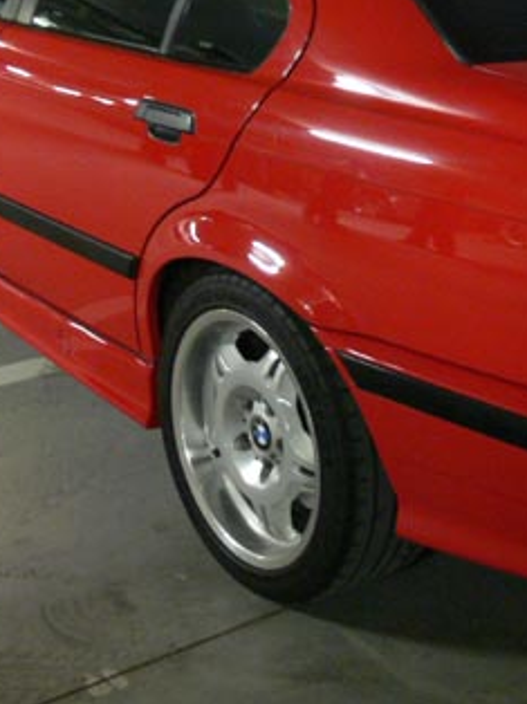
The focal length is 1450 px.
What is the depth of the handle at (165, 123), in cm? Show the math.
Opposite edges: (135, 112), (195, 130)
Real size ≈ 11.3 cm
Size in the image = sqrt((195 - 135)^2 + (130 - 112)^2) = 63 px
Distance from the camera = focal length * real size / size in the image = 1450 * 11.3 / 63 = 260.1 cm
